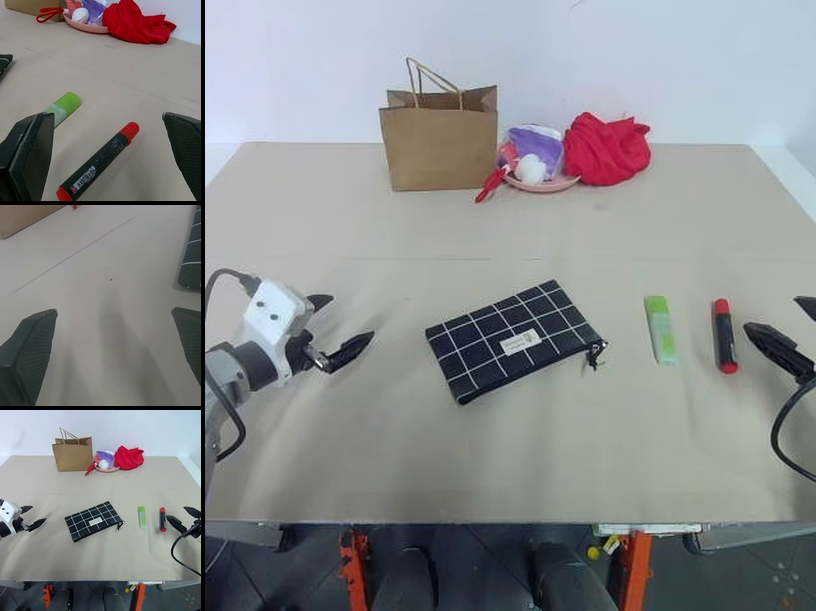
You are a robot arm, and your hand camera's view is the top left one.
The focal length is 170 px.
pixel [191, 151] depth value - 7.6 cm.
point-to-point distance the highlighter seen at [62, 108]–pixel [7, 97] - 8.6 cm.
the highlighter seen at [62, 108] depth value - 20.8 cm.
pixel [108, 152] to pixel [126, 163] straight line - 3.3 cm.
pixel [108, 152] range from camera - 16.0 cm.
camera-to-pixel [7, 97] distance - 22.5 cm.
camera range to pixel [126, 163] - 18.0 cm.
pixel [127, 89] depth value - 29.4 cm.
